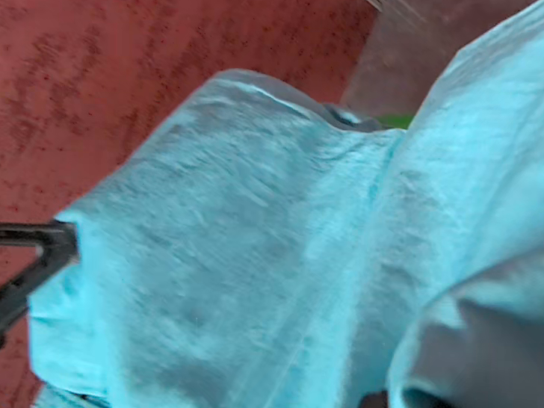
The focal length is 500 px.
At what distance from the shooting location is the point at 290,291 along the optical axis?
10.60 inches

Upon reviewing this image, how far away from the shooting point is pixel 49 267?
0.32m

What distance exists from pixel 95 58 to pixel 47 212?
16.2 centimetres

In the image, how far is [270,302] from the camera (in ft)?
0.89

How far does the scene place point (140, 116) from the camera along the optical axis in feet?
2.10

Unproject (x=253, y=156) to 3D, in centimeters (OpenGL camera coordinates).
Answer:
(-0.8, 2.8, -31.4)

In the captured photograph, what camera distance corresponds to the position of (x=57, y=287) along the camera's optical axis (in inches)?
12.75

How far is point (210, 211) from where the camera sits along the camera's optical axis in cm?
30.6

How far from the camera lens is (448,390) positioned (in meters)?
0.08

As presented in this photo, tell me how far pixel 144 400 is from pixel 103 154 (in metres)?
0.42

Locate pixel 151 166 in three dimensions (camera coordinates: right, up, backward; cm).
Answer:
(-6.6, 2.3, -32.6)

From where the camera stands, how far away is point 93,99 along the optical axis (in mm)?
616

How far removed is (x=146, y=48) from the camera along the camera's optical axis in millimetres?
622

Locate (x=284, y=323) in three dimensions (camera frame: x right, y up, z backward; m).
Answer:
(0.009, -0.053, -0.259)

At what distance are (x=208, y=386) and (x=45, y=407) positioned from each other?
0.12 meters

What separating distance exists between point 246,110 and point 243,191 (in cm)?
5.5
